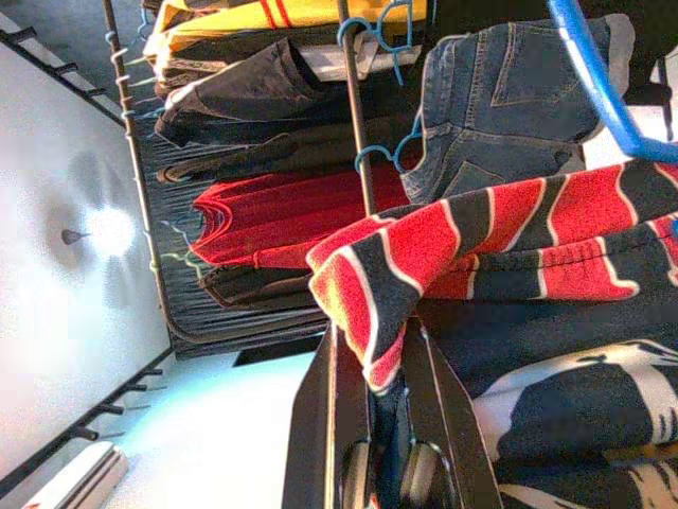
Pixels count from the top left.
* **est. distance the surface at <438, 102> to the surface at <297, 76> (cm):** 22.2
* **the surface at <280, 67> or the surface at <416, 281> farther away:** surface at <280, 67>
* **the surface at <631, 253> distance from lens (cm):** 11.6
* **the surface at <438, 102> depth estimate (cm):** 60.8
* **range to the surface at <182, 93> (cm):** 71.8
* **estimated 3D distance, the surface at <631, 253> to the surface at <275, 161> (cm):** 70.4
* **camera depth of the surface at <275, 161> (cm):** 77.3
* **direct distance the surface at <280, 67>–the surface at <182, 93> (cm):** 18.1
